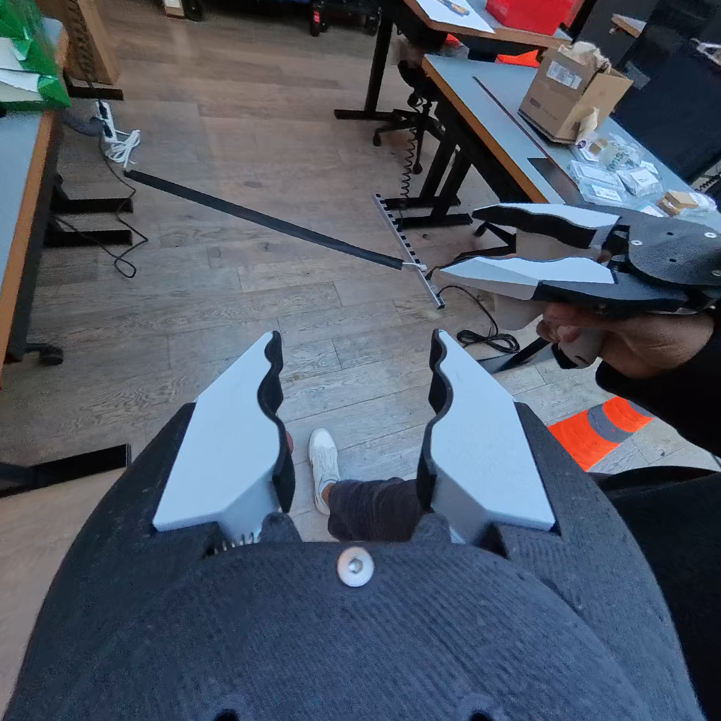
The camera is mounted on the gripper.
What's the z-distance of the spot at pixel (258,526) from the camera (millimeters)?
68 mm.

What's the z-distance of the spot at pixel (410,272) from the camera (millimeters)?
1711 mm.

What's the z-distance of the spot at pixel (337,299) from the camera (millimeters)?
1519 mm.

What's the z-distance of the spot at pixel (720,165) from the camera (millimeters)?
3403 mm.

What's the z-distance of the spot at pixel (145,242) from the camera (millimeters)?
1443 mm.

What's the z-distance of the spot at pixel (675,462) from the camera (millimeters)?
1461 mm.

